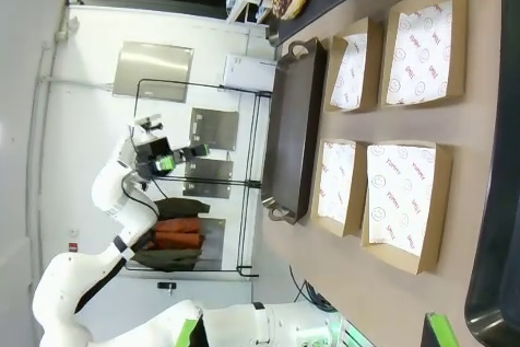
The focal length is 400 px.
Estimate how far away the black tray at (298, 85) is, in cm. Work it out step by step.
Physical size ≈ 41.3 cm
Edges: (282, 220), (303, 43)
Size in pixels = sqrt((303 - 282)^2 + (220 - 43)^2) = 178 px
Distance = focal length * physical size / size in pixels = 400 * 41.3 / 178 = 92.8 cm
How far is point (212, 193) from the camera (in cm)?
417.6
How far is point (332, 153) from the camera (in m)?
0.652
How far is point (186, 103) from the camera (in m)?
3.946
